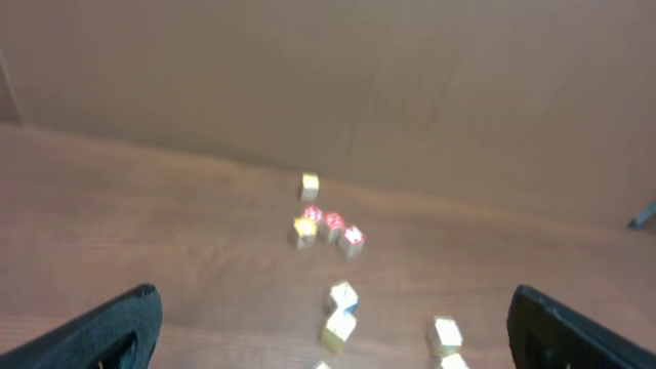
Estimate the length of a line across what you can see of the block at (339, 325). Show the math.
Actual size: about 5.0 cm
Edges: (328, 347), (347, 312)
Apparent size = sqrt((347 - 328)^2 + (347 - 312)^2) = 40 px
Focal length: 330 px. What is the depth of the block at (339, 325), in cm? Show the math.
Depth = focal length * actual size / apparent size = 330 * 5.0 / 40 = 41.2 cm
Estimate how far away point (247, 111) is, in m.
0.643
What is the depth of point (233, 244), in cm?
51.0
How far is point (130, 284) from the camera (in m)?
0.415
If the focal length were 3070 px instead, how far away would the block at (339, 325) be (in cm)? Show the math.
Depth = focal length * actual size / apparent size = 3070 * 5.0 / 40 = 383.8 cm
